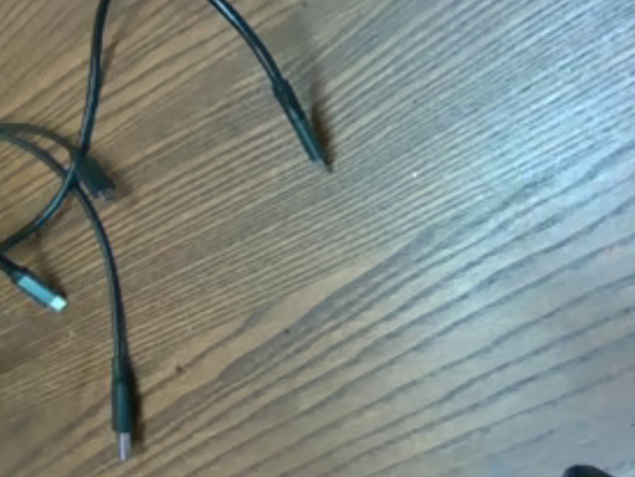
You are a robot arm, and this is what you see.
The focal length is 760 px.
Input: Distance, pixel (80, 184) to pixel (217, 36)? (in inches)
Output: 4.2
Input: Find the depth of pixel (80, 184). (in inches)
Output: 14.9
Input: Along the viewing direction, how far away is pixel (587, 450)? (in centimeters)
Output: 29.1
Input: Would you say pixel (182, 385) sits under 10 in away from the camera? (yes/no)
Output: No.
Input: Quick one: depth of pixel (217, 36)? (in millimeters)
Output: 343
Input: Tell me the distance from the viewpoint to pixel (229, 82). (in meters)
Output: 0.342
